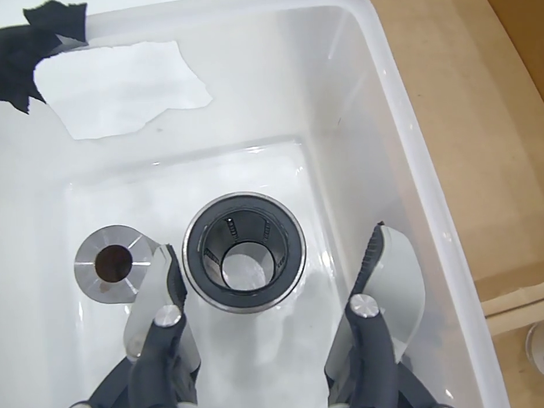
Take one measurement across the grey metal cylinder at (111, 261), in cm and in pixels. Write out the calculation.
Physical size ≈ 3.8 cm
Edge pixels: (94, 300), (128, 226)
Size in the image = √((128 - 94)² + (300 - 226)²) = 81 px
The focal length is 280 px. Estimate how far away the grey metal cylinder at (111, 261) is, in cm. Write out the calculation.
Distance from the camera = focal length × physical size / size in the image = 280 × 3.8 / 81 = 13.1 cm
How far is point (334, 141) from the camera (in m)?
0.160
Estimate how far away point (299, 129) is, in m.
0.195
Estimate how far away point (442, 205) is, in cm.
9.3
